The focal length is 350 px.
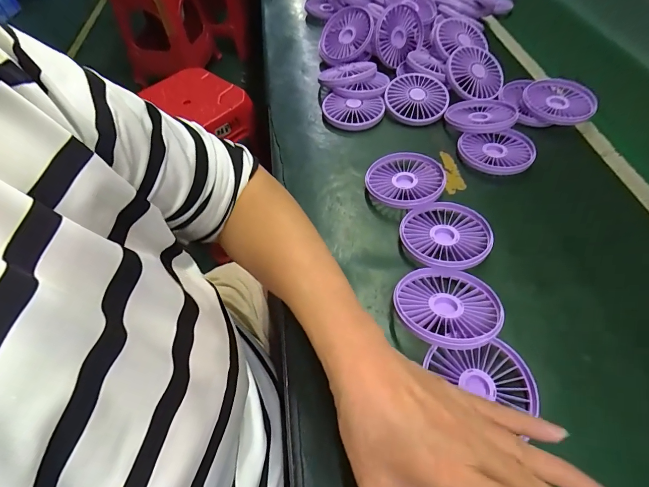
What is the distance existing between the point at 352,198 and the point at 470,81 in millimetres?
290

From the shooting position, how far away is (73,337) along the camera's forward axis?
14.5 centimetres

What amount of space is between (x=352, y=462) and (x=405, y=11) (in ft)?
1.962

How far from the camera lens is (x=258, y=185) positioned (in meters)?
0.298

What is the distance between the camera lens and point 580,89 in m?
0.479

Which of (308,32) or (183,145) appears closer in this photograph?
(183,145)

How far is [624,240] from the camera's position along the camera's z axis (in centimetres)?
39.9

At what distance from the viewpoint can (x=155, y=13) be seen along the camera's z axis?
4.318 feet

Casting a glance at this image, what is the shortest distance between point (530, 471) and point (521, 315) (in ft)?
0.514

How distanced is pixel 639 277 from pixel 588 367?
0.501 ft

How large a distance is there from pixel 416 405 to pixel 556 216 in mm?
371

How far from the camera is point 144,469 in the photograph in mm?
164

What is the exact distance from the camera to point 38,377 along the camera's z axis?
133 mm

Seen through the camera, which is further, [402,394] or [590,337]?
[590,337]

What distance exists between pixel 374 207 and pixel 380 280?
99mm

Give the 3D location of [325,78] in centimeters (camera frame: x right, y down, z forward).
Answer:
(0.1, -24.4, 51.1)

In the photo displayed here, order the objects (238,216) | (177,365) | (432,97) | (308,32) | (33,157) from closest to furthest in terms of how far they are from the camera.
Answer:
(33,157)
(177,365)
(238,216)
(432,97)
(308,32)

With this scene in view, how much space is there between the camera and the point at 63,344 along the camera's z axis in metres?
0.142

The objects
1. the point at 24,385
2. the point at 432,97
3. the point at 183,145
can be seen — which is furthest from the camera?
the point at 432,97

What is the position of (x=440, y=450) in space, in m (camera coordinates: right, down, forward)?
(0.062, 0.110, 0.184)

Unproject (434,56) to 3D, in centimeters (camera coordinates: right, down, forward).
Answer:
(16.7, -28.4, 52.6)

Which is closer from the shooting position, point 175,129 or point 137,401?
point 137,401

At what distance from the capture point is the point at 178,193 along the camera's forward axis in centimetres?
24.2
